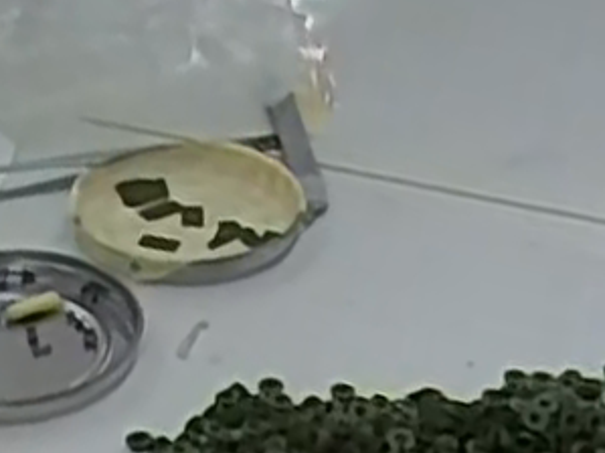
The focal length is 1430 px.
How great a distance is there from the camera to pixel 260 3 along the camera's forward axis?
609mm

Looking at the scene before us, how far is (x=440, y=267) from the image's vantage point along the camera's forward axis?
0.521 meters

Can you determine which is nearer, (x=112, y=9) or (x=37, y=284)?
(x=37, y=284)

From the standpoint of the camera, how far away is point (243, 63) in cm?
57.8

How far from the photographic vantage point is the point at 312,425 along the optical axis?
1.261 ft

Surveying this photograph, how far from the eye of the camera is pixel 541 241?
0.513 m

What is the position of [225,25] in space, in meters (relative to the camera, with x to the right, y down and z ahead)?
(-0.032, -0.084, 0.600)

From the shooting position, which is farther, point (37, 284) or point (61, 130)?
point (61, 130)

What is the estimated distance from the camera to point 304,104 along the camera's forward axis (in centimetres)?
58.0

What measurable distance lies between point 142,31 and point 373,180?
0.125 m

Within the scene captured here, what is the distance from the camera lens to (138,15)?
23.12 inches

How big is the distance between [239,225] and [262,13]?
0.140 meters

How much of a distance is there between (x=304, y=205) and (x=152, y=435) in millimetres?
125

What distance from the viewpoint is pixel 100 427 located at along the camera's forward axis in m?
0.399

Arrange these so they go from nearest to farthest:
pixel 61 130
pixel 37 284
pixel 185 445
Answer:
pixel 185 445, pixel 37 284, pixel 61 130

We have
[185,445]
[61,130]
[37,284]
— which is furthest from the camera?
[61,130]

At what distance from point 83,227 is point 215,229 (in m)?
0.047

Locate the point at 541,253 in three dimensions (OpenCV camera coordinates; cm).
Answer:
(8.5, 1.0, 51.3)

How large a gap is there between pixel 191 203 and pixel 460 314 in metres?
0.109

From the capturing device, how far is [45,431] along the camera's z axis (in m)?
0.395

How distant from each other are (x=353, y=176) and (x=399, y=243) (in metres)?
0.032

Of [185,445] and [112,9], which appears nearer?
[185,445]

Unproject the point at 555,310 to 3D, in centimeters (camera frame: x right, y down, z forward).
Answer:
(9.2, 3.1, 52.5)
